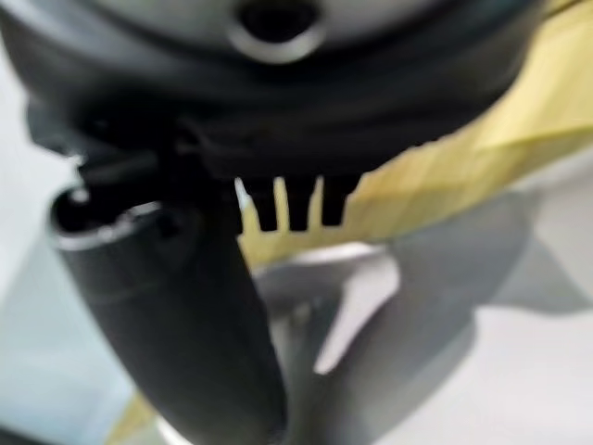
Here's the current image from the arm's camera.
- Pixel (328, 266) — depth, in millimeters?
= 123
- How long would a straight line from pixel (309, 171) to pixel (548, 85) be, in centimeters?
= 11.7
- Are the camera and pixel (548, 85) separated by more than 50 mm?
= yes
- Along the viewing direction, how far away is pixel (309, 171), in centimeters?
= 6.3
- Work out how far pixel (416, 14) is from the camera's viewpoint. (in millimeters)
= 38
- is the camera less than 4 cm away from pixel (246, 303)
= no
